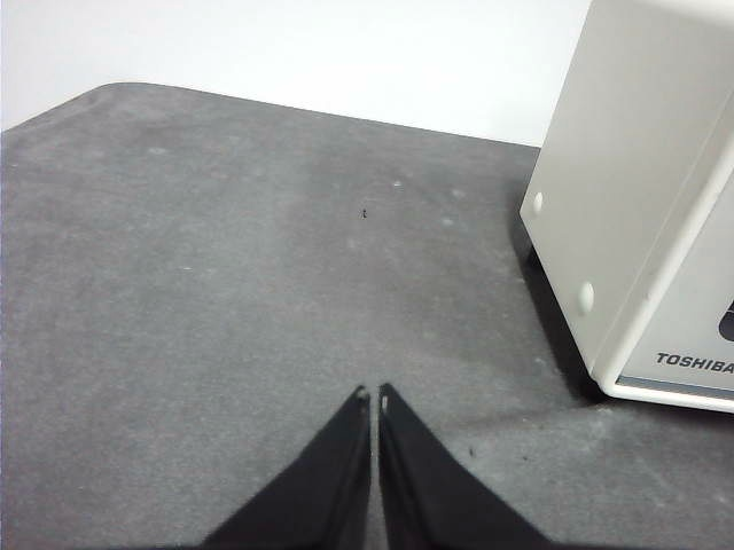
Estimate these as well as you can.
> Which one is deeper in the image, pixel x=91, y=460 or the dark table seen at x=231, y=288? Format: JSON
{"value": "dark table seen at x=231, y=288"}
> What's the camera depth reading for pixel x=599, y=395 in inches? No need to be exact. Format: JSON
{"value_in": 12}
> How much distance separates the camera from pixel x=203, y=105 in inches? No need to be exact. Format: JSON
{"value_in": 25}
> What's the camera's distance to pixel x=600, y=241 in inches? No need to be exact. Format: JSON
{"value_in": 11}
